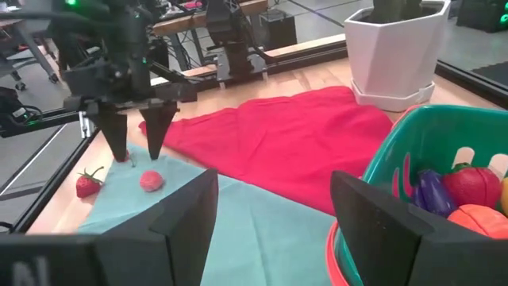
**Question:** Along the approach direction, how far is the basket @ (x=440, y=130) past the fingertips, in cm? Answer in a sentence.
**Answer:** Depth-wise, along the approach, the basket @ (x=440, y=130) lies in front of the fingers by 15.4 cm.

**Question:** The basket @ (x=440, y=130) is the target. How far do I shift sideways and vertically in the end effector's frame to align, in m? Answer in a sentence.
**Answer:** In the gripper frame, pointing the fingers straight at the basket @ (x=440, y=130) calls for a shift of 0.182 m to the right and 0.027 m down.

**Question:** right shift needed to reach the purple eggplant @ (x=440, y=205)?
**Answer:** yes

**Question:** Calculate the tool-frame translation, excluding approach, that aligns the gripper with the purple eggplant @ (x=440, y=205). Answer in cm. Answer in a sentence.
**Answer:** The sideways and vertical offset from the gripper's axis to the purple eggplant @ (x=440, y=205) is 16.3 cm to the right and 8.3 cm down.

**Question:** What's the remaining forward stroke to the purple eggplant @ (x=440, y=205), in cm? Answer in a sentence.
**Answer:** For the fingertips to be even with the purple eggplant @ (x=440, y=205), the arm must advance 10.4 cm.

